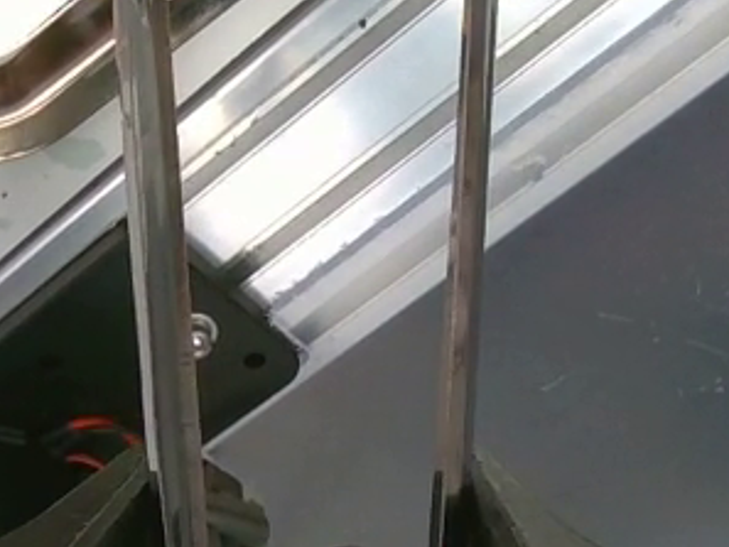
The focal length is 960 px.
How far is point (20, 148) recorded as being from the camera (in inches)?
8.94

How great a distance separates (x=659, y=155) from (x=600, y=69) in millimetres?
35

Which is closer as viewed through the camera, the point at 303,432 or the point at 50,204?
the point at 50,204

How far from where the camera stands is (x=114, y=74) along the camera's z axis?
8.77 inches

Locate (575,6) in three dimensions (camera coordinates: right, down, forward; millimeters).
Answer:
(53, -67, 242)

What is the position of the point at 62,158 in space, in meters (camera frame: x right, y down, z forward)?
(-0.076, -0.029, 0.243)

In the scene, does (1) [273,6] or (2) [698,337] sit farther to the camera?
(2) [698,337]

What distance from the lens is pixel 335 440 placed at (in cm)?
31.2

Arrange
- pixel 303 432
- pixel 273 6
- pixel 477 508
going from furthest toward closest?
1. pixel 303 432
2. pixel 273 6
3. pixel 477 508

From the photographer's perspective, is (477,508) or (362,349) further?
(362,349)

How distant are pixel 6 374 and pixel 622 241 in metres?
0.18

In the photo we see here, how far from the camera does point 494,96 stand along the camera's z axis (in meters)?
0.25

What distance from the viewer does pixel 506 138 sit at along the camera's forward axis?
0.26 m

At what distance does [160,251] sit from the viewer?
0.26 m

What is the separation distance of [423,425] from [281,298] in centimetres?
7.2

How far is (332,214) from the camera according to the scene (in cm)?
26.5

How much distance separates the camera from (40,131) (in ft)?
0.74

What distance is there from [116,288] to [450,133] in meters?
0.10

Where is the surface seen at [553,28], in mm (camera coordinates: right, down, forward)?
(48, -62, 244)

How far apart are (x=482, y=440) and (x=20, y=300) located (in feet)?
0.51

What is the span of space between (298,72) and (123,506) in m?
0.15

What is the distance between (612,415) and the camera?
1.079 feet

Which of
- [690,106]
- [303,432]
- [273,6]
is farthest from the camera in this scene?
[303,432]
